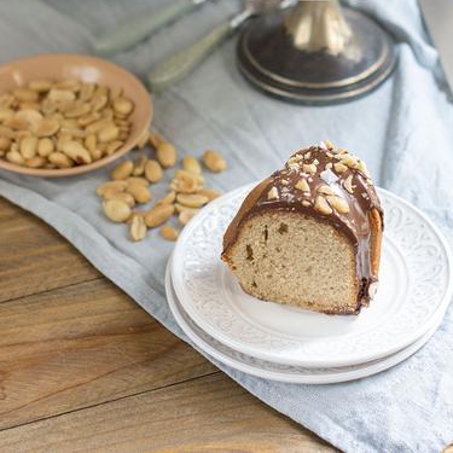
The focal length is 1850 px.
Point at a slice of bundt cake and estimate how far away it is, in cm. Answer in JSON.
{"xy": [309, 233], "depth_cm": 112.0}
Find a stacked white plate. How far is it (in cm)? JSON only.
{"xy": [301, 329], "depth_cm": 113.2}
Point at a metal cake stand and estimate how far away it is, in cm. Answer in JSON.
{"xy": [317, 15], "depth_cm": 137.7}
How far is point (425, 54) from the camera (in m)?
1.39
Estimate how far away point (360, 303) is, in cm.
113.4
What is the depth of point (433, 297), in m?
1.15
